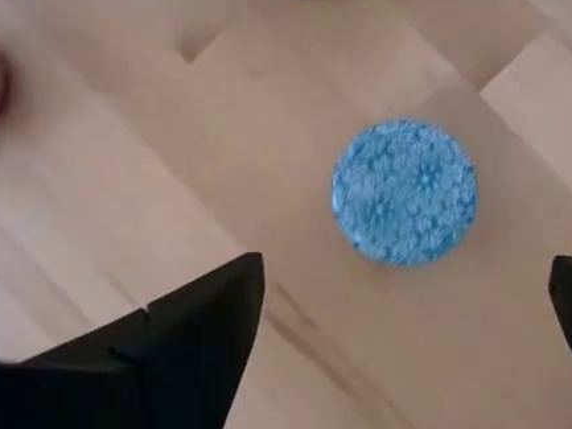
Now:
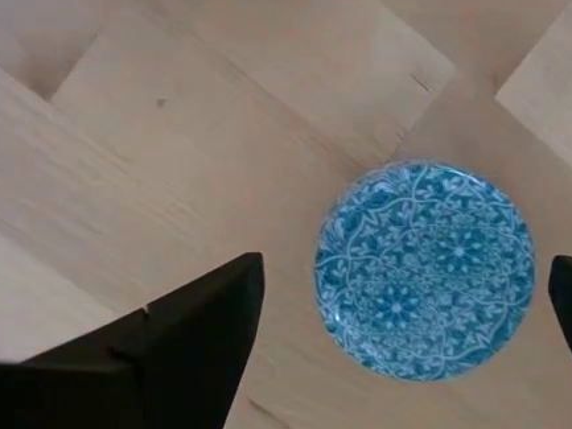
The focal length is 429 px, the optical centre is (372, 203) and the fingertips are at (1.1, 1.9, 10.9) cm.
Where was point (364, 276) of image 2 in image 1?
[361, 185]
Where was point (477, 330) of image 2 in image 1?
[431, 234]
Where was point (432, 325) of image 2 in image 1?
[402, 225]
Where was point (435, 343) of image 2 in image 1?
[402, 238]
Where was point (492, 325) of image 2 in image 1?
[442, 232]
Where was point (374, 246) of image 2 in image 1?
[371, 166]
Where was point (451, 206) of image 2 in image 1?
[423, 147]
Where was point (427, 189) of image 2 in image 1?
[409, 133]
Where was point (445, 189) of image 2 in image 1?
[420, 135]
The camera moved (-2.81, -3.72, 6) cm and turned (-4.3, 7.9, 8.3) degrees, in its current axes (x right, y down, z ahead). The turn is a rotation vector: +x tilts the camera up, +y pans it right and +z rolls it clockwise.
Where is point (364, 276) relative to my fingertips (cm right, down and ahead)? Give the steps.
Match in image 1: (361, 185)
Lens distortion: small
With the camera's turn undone = (361, 185) rotated by (4.3, -7.9, -8.3) degrees = (296, 158)
Shift in y = 158 − 276 = -118 px
Pixels from centre = 158 − 203 = -45 px
Depth = (focal length × move down − pixels from centre × move ahead) ÷ shift = (429 × (-3.72) − (-45) × 6) ÷ (-118) = (-1595.88 − (-270)) ÷ (-118) = -1325.88 ÷ (-118) = 11.2 cm
Right of the camera = (x − centre x) × depth ÷ focal length = (364 − 372) × 11.2 ÷ 429 = -0.2 cm
Down from the camera = (y − centre y) × depth ÷ focal length = (276 − 203) × 11.2 ÷ 429 = 1.9 cm
Offset = (right, down, depth) − fingertips = (-0.2, 1.9, 11.2) − (1.1, 1.9, 10.9) = (-1.3, 0.0, 0.3) cm
Would closing now pinch that exact spot? yes
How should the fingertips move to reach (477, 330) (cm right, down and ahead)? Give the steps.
Match in image 1: (431, 234)
Lens distortion: small
With the camera's turn undone = (431, 234) rotated by (4.3, -7.9, -8.3) degrees = (373, 197)
Shift in y = 197 − 330 = -133 px
Pixels from centre = 197 − 203 = -6 px
Depth = (focal length × move down − pixels from centre × move ahead) ÷ shift = (429 × (-3.72) − (-6) × 6) ÷ (-133) = (-1595.88 − (-36)) ÷ (-133) = -1559.88 ÷ (-133) = 11.7 cm
Right of the camera = (x − centre x) × depth ÷ focal length = (477 − 372) × 11.7 ÷ 429 = 2.9 cm
Down from the camera = (y − centre y) × depth ÷ focal length = (330 − 203) × 11.7 ÷ 429 = 3.5 cm
Offset = (right, down, depth) − fingertips = (2.9, 3.5, 11.7) − (1.1, 1.9, 10.9) = (1.8, 1.6, 0.8) cm
Would closing now pinch that exact spot? no
